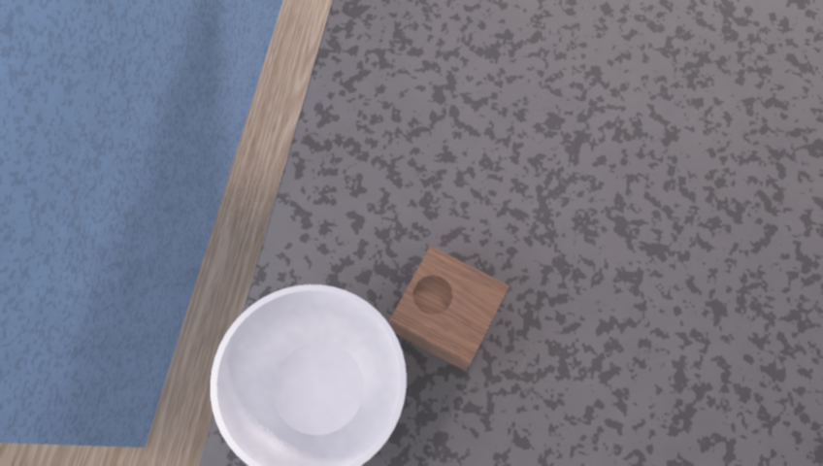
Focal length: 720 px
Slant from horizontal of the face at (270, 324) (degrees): 63 deg
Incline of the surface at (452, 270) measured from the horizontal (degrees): 0 deg
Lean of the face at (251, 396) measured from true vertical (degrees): 40 deg
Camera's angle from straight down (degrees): 17 deg
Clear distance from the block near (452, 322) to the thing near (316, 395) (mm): 5mm
